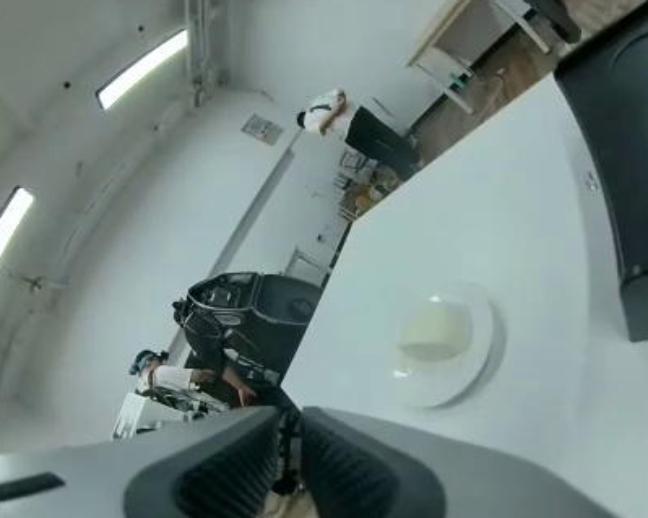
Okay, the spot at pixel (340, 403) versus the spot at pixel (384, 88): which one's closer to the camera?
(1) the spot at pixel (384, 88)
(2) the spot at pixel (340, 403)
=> 2
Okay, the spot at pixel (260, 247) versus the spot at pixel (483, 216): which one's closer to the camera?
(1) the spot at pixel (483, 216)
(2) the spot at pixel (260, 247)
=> 1
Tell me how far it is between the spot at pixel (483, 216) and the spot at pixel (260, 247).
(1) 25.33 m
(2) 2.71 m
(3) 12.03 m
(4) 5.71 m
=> 2
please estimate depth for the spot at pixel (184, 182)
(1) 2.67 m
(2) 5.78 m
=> 1
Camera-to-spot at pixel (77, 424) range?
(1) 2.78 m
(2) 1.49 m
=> 2
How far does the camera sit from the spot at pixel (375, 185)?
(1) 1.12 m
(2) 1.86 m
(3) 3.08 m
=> 3
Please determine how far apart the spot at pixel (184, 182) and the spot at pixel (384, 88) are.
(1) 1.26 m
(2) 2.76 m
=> 2
